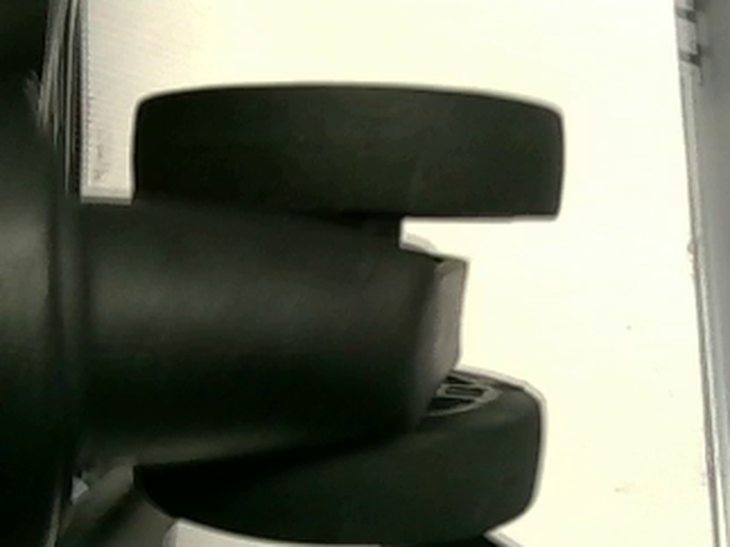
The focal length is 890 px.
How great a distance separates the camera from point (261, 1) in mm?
367

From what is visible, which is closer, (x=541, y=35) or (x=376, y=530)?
(x=376, y=530)

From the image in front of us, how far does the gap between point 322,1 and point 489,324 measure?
0.496ft

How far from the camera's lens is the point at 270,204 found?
84mm

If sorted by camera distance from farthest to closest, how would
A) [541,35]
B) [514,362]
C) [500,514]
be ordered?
[541,35] > [514,362] > [500,514]

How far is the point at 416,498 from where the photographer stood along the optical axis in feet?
0.282

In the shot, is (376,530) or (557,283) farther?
(557,283)

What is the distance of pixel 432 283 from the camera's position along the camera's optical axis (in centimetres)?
8.7

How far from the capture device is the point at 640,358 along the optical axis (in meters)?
0.395

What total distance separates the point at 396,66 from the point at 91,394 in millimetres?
334

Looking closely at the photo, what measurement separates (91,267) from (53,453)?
0.015 m

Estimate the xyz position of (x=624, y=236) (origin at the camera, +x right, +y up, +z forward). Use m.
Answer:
(0.118, 0.016, 0.415)

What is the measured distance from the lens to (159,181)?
89 mm

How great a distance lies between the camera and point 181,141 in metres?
0.087

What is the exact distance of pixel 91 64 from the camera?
32.3 centimetres

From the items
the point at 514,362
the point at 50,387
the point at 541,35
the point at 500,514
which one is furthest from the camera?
the point at 541,35

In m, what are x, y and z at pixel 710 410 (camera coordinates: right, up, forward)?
(0.155, -0.062, 0.404)

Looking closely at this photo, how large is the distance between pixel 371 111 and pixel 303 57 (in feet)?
0.961

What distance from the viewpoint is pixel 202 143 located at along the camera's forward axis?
0.281ft

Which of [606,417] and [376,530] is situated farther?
[606,417]

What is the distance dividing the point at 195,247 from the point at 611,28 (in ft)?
1.389

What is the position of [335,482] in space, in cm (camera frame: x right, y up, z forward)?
(-0.3, -2.0, 8.3)

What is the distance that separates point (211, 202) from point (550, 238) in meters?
0.324
